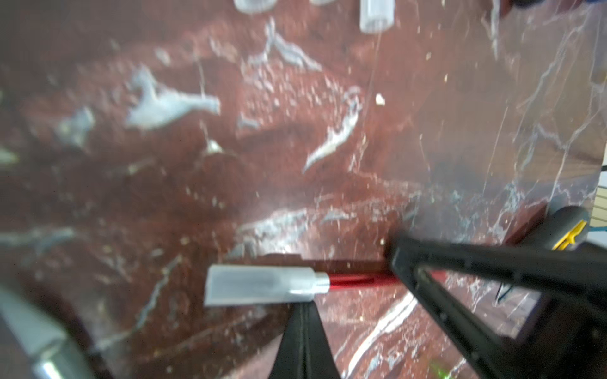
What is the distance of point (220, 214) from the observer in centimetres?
7.6

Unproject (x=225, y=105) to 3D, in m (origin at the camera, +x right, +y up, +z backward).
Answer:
(-0.026, 0.026, -0.071)

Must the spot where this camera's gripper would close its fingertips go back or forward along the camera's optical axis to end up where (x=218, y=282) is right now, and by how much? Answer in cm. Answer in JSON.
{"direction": "back", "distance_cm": 1.8}

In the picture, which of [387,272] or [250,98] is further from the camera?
[387,272]

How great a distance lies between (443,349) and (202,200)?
8.21 inches

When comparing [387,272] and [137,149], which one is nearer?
[137,149]

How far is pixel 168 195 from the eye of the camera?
0.068 m

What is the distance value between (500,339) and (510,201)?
12.6 cm

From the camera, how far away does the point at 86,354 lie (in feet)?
0.214

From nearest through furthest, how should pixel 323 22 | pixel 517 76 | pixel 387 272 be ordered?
pixel 323 22
pixel 387 272
pixel 517 76

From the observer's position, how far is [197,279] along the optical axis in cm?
7.6

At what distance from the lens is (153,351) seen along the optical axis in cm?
7.3

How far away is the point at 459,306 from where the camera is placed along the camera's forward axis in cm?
10.1

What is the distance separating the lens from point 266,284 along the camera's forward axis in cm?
8.4

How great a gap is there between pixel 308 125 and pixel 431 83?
76mm

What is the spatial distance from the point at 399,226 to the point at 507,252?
44 mm

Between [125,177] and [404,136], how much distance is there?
0.383ft

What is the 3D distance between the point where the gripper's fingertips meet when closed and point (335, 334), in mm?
32

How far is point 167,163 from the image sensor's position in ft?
0.217

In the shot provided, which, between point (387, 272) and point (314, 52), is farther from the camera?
point (387, 272)

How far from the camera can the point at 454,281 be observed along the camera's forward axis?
0.513 ft

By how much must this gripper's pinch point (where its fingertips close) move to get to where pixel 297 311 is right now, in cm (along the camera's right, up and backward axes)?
(-0.2, 0.5, 1.0)

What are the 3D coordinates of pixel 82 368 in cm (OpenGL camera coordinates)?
(-6.5, -5.0, -6.3)

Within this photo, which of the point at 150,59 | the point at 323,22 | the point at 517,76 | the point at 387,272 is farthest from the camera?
the point at 517,76

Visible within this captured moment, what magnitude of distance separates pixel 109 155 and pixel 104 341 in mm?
55

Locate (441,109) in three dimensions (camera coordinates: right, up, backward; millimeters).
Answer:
(78, 42, -118)

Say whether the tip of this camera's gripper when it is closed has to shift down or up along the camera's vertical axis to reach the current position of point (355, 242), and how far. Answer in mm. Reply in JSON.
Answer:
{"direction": "up", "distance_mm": 25}
